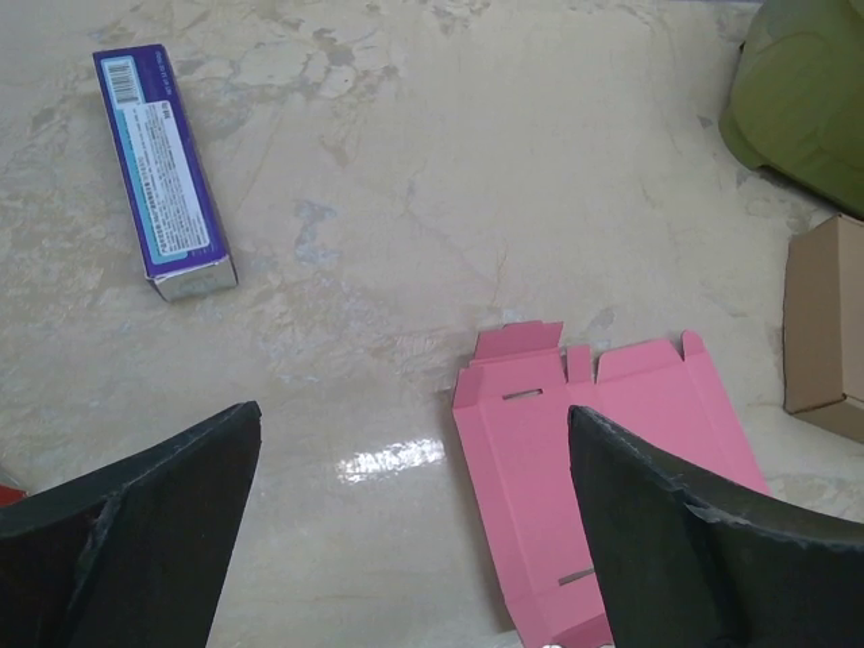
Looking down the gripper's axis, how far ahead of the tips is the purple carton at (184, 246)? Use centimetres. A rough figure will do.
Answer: About 18 centimetres, forward only.
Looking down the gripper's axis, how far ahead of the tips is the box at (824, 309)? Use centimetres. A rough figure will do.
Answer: About 21 centimetres, forward only.
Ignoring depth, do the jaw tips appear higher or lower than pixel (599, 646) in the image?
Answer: The jaw tips are higher in the image.
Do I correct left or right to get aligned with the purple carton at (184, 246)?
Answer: Looks like left.
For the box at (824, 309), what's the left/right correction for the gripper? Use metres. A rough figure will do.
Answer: Should be 0.33 metres to the right.
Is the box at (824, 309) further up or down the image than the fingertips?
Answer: In the image, the box at (824, 309) appears further up.
